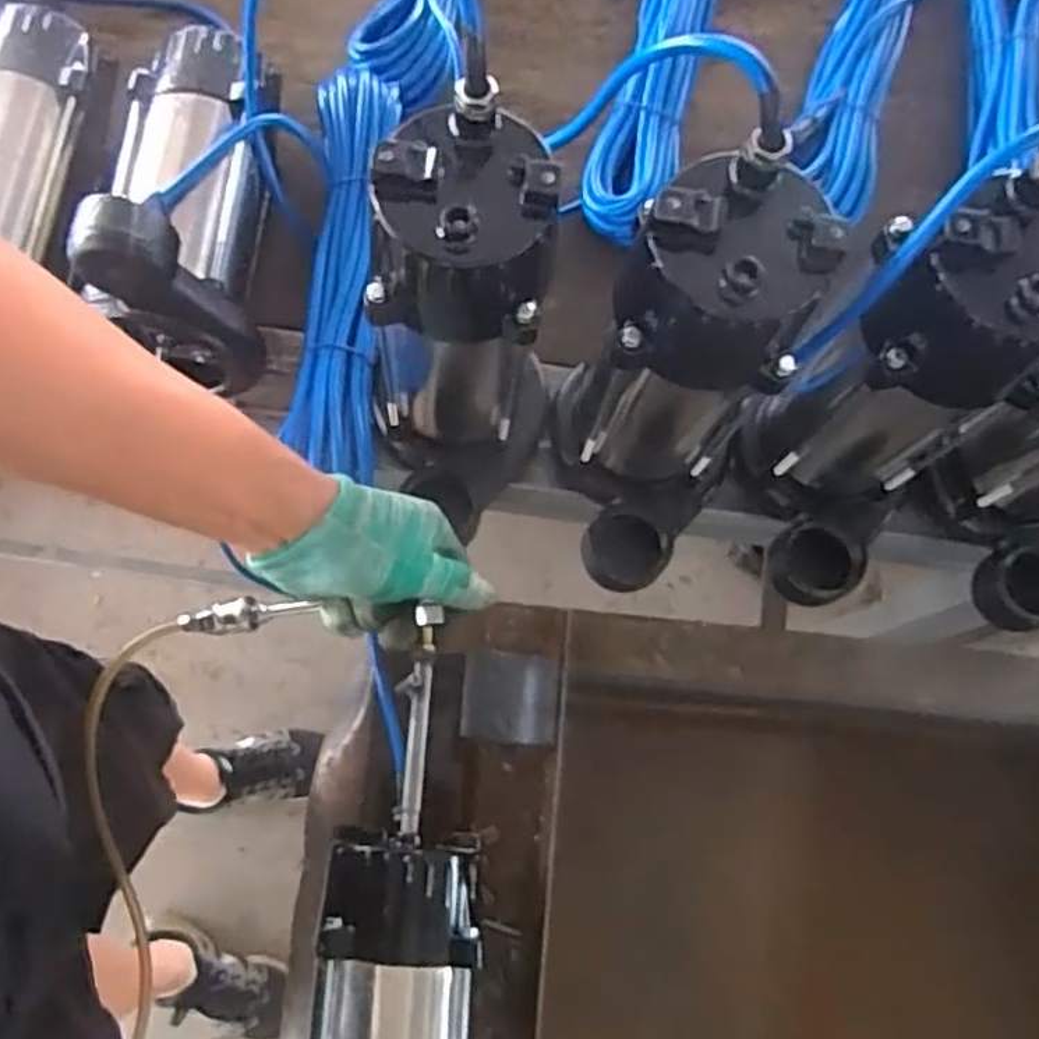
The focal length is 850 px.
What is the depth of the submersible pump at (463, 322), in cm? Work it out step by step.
Opposite edges: (473, 56), (460, 537)
True size ≈ 27.3 cm
Size in pixels = √((473 - 460)² + (537 - 56)²) = 481 px
Depth = focal length · true size / size in pixels = 850 · 27.3 / 481 = 48.2 cm
